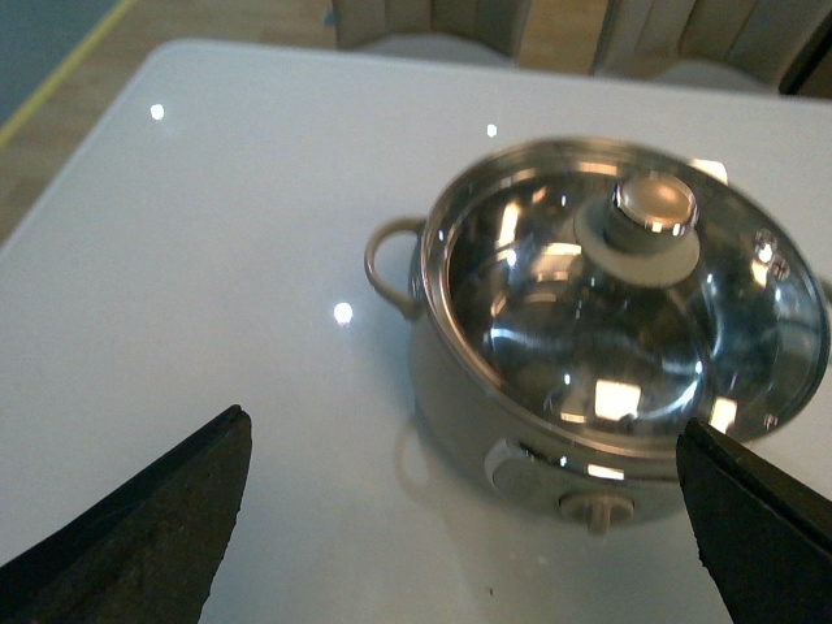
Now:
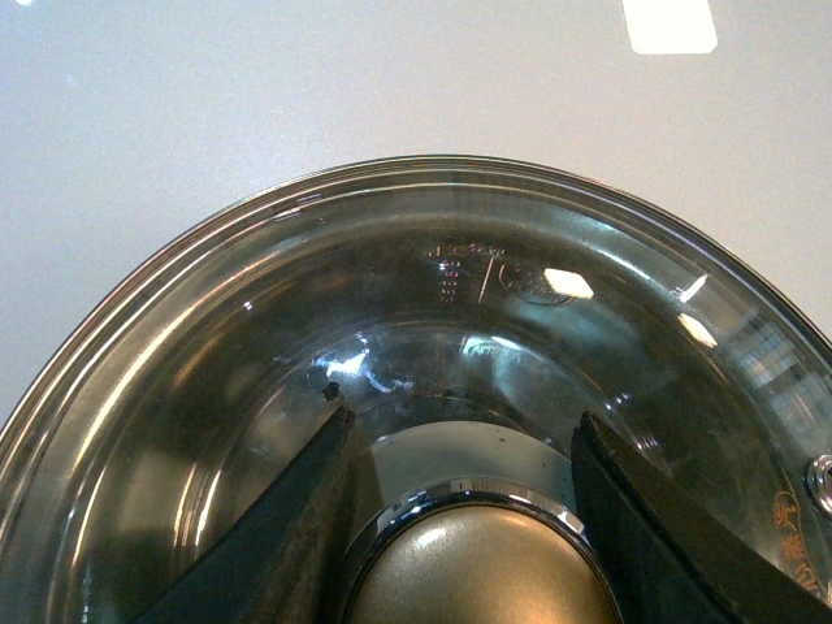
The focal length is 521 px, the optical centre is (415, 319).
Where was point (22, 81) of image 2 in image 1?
[319, 131]
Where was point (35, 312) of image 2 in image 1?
[327, 237]
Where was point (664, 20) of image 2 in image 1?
[692, 140]
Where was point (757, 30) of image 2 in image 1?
[748, 151]
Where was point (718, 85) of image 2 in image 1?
[724, 175]
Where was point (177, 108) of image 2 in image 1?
[406, 152]
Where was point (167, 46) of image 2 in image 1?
[399, 122]
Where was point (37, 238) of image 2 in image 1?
[327, 203]
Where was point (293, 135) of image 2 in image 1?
hidden
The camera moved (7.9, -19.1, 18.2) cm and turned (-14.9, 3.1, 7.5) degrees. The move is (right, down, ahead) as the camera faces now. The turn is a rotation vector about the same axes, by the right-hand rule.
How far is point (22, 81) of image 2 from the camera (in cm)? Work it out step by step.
Same point in image 1: (319, 131)
Lens distortion: small
Corrected for the turn = (319, 131) rotated by (14.9, -3.1, -7.5) degrees = (236, -27)
Disparity in x = 236 - 22 = 214 px
Pixels from centre = 236 - 415 = -179 px
Depth = (focal length · move right - pixels from centre · move ahead) / disparity = (521 · 7.9 - (-179) · 18.2) / 214 = (4115.9 - (-3257.8)) / 214 = 7373.7 / 214 = 34.5 cm
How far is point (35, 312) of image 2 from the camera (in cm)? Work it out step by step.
Same point in image 1: (327, 237)
Lens distortion: small
Corrected for the turn = (327, 237) rotated by (14.9, -3.1, -7.5) degrees = (269, 103)
Disparity in x = 269 - 35 = 234 px
Pixels from centre = 269 - 415 = -146 px
Depth = (focal length · move right - pixels from centre · move ahead) / disparity = (521 · 7.9 - (-146) · 18.2) / 234 = (4115.9 - (-2657.2)) / 234 = 6773.1 / 234 = 28.9 cm
